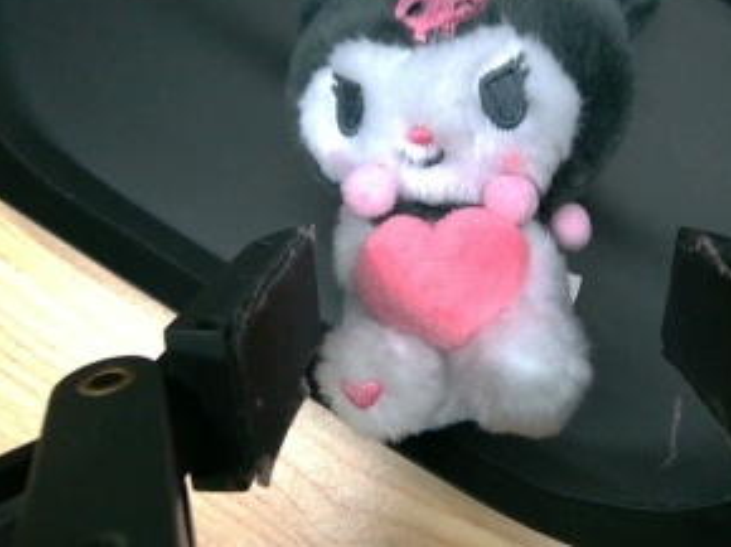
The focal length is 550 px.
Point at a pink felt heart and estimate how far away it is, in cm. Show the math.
Position in the image: (439, 276)
Opposite edges: (372, 234), (510, 303)
Size in pixels = sqrt((510 - 372)**2 + (303 - 234)**2) = 154 px
Real size ~ 2.8 cm
Depth = focal length * real size / size in pixels = 550 * 2.8 / 154 = 10.0 cm
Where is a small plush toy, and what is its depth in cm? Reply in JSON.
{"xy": [462, 71], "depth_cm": 10.5}
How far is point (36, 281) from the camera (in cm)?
15.3
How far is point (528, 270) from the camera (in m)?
0.101
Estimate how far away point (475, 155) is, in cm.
10.5
